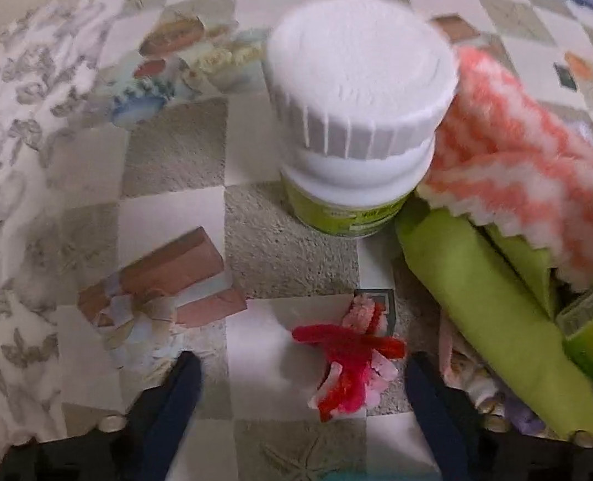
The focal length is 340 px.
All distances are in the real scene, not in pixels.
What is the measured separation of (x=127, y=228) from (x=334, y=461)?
6.73 inches

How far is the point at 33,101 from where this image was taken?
221 millimetres

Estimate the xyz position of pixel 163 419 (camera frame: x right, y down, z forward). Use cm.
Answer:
(-3.6, 4.7, 7.6)

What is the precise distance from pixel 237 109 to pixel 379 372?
0.164 m

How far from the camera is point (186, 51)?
0.685ft

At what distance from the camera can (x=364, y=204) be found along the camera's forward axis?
108mm

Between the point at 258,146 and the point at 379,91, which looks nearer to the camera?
the point at 379,91

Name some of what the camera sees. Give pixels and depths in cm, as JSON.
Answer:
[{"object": "white pill bottle", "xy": [359, 111], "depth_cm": 7.1}]

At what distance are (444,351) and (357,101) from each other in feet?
0.379

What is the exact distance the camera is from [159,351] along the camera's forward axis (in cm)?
16.3

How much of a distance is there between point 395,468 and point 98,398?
0.172 m

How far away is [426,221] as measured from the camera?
5.21 inches

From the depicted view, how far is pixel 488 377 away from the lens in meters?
0.123

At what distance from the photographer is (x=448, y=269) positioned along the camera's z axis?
4.80 inches

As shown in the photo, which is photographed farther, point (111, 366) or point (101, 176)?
point (101, 176)

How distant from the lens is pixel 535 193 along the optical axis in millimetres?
93

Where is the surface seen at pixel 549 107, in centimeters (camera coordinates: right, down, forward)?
(17.8, -10.0, 17.8)

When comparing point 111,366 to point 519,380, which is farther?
point 111,366
